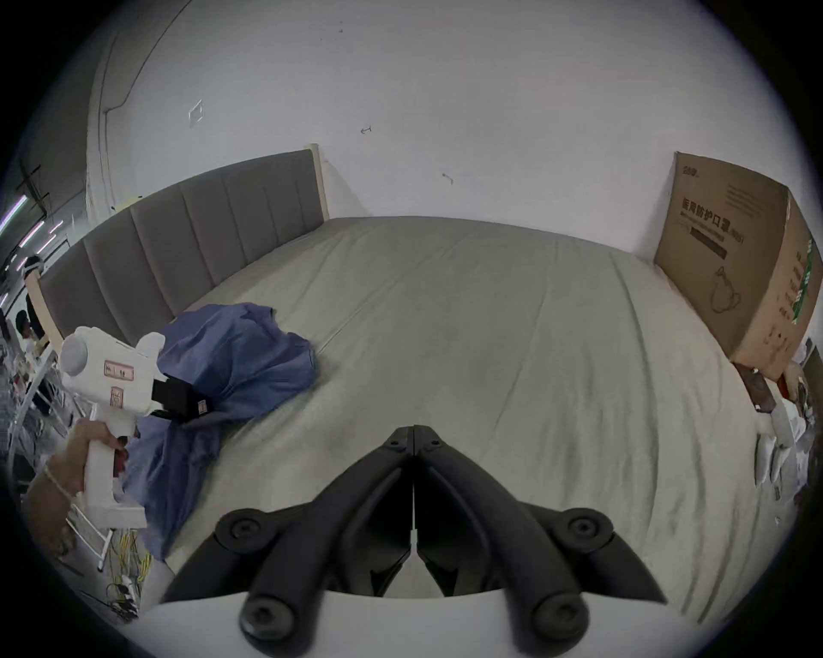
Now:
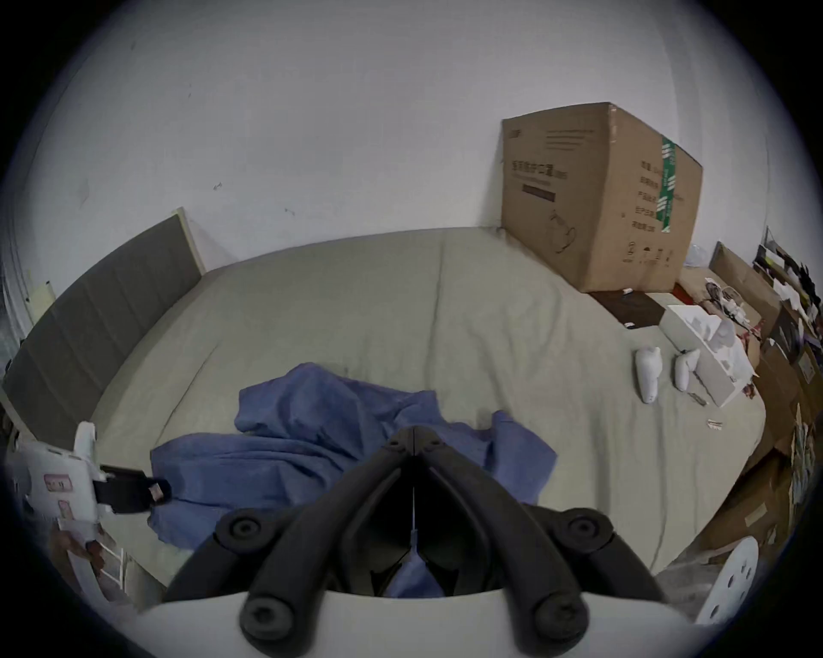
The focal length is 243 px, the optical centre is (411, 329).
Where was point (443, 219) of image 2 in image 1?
[605, 235]
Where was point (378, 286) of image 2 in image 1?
[573, 293]
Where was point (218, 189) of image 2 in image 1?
[365, 133]
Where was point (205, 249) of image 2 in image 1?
[334, 194]
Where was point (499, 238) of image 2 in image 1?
[659, 276]
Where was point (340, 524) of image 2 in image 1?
on the gripper
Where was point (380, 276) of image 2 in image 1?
[569, 281]
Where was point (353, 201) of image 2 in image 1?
[522, 187]
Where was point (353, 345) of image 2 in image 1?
[574, 361]
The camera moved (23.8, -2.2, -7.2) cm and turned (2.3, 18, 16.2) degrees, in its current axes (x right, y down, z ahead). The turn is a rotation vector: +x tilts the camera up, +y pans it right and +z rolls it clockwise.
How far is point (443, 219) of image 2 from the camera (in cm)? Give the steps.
Match in image 1: (605, 235)
Lens distortion: too large to triangulate
Depth: about 97.2 cm
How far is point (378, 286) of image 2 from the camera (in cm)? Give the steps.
Match in image 1: (573, 293)
Lens distortion: too large to triangulate
Depth: about 58.8 cm
